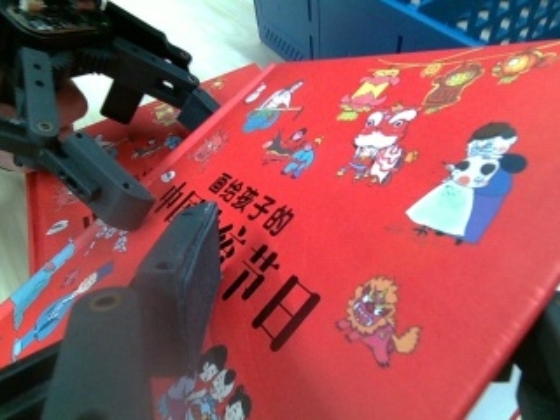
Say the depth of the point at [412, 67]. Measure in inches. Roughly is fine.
5
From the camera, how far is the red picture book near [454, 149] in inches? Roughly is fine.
3
